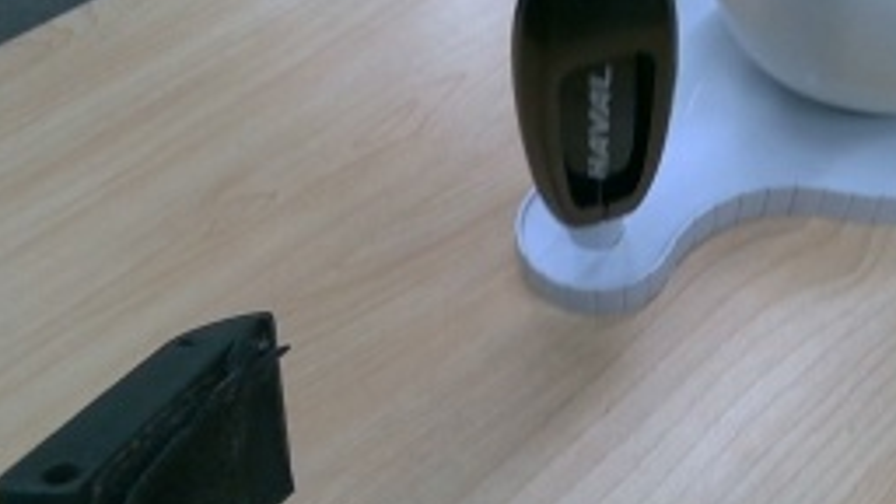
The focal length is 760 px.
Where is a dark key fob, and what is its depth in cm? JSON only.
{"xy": [593, 12], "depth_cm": 17.5}
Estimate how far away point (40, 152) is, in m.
0.331
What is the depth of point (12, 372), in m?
0.269
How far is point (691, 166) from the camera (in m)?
0.284
